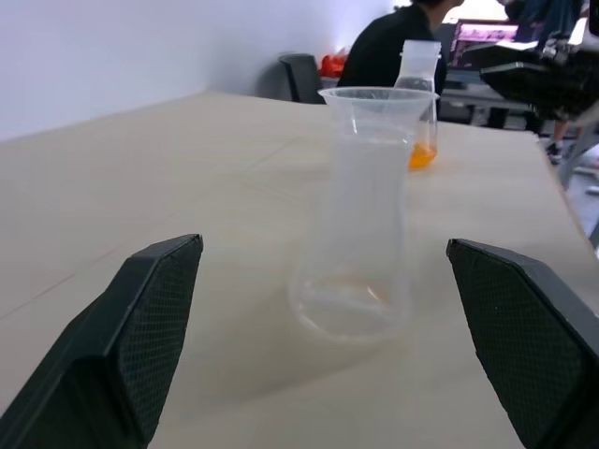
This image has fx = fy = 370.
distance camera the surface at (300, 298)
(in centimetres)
Around 24 centimetres.
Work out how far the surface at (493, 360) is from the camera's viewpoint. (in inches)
Around 3 inches.
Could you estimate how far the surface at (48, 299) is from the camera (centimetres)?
Around 25 centimetres.
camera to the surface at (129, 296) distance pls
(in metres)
Around 0.06 metres.
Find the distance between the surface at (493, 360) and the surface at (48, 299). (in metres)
Around 0.27 metres.
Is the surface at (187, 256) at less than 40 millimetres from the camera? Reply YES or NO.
NO.
